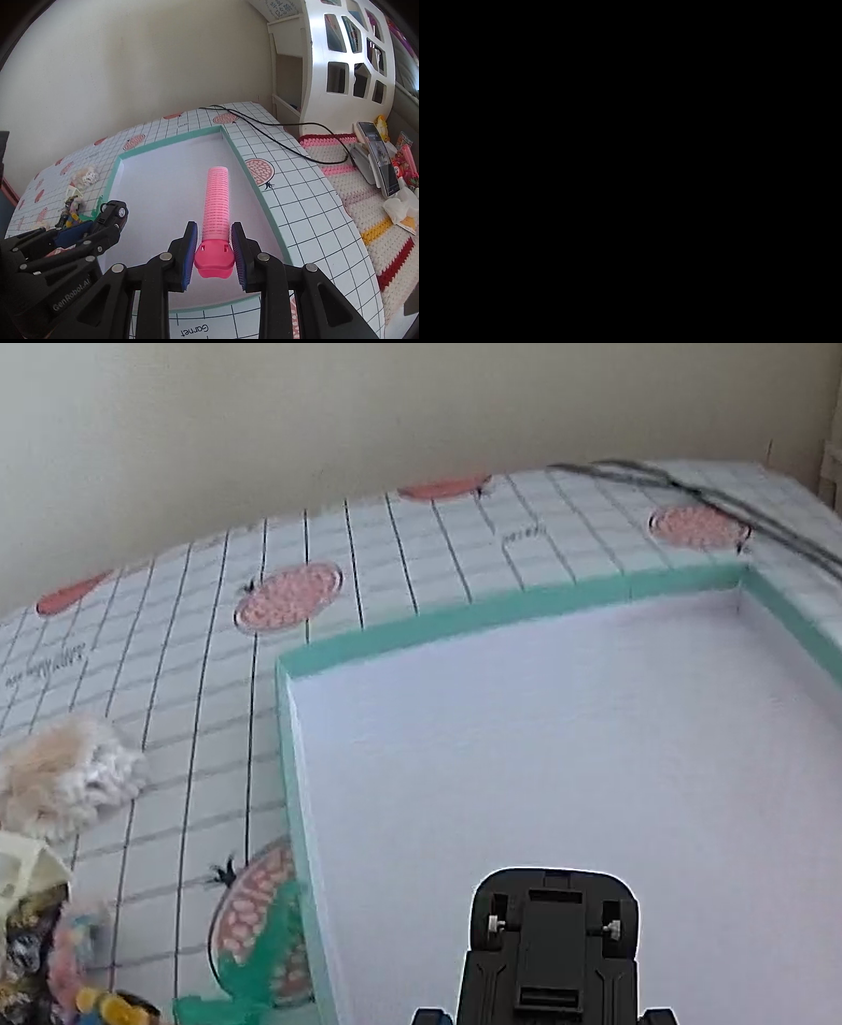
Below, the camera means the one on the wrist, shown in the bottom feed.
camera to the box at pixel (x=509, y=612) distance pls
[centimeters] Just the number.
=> 29.8
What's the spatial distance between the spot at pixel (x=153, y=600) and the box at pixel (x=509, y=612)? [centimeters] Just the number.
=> 25.3
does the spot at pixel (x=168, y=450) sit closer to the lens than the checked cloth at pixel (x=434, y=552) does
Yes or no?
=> No
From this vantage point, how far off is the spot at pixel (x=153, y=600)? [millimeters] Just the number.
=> 421
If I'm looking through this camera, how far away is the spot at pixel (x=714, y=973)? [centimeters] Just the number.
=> 17.4
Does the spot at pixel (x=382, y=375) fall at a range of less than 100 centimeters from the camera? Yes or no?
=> Yes
